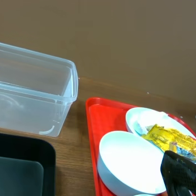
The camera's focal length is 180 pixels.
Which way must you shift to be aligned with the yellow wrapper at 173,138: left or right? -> right
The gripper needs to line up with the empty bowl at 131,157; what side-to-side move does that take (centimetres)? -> Roughly 10 centimetres to the right for the empty bowl at 131,157.
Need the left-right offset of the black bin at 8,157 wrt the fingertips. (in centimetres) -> About 10 centimetres to the left.
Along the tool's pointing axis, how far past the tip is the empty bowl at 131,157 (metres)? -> 0.18 metres or so.
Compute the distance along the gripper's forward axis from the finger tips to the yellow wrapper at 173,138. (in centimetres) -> About 22 centimetres.
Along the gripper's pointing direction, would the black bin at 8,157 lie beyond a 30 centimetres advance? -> No
